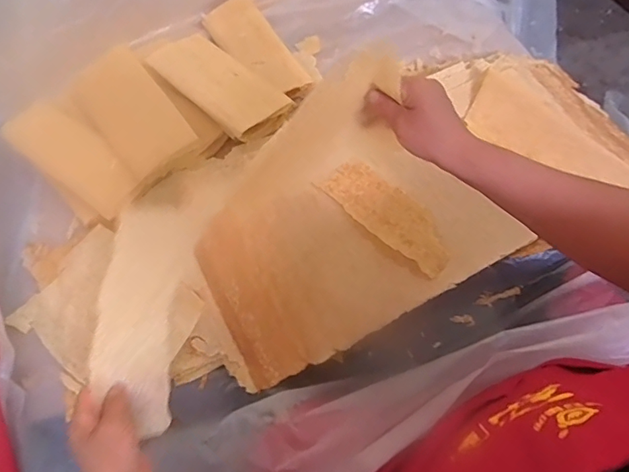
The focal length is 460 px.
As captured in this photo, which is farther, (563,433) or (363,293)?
(363,293)

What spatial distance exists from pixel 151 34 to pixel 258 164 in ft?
1.373

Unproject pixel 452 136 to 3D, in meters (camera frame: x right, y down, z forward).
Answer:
(0.133, -0.096, 0.450)

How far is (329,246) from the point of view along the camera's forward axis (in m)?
0.627

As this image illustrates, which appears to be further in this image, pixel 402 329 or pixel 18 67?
pixel 18 67

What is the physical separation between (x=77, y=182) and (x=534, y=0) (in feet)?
3.143

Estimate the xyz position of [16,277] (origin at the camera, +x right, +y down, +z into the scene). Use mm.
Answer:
(-464, 65, 719)

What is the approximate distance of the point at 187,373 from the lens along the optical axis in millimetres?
619

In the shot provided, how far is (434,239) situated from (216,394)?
364mm

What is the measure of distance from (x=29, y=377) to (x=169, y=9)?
0.696m

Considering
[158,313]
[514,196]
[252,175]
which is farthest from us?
[252,175]

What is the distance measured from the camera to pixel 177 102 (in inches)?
30.17

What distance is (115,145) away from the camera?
74.2 cm

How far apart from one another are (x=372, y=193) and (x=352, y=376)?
0.251 m

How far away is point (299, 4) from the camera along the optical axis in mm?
971

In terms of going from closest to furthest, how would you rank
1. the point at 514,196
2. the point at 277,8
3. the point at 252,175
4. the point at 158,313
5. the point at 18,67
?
the point at 514,196 → the point at 158,313 → the point at 252,175 → the point at 18,67 → the point at 277,8

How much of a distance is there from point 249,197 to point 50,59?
49.3cm

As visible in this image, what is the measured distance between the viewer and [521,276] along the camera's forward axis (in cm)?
65.6

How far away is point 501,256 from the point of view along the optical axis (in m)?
0.609

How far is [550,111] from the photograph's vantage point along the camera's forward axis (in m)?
0.705

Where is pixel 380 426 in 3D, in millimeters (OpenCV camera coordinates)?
(71, 207, 506)

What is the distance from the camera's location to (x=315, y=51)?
886mm

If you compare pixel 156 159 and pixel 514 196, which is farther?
pixel 156 159
